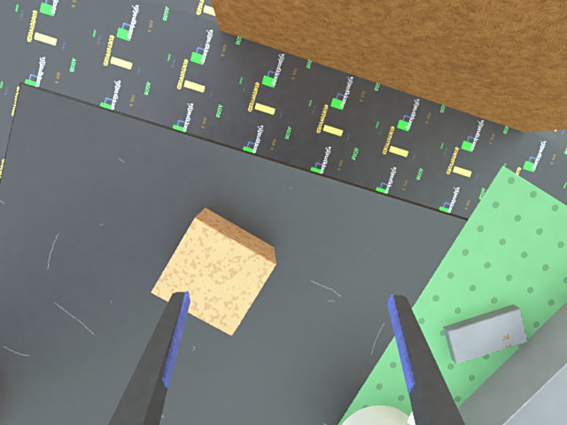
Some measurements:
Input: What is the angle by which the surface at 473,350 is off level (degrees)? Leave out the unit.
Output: 0
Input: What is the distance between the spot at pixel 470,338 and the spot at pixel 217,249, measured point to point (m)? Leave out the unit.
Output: 0.24
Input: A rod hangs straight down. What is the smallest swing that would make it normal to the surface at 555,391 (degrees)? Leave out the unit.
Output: 0
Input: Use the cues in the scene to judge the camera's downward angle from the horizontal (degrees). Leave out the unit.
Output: 81
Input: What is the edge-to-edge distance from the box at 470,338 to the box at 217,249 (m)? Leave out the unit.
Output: 0.17
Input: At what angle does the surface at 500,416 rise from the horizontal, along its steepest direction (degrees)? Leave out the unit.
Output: 90
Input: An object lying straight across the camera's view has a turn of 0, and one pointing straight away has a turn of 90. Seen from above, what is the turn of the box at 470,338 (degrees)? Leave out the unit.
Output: 17
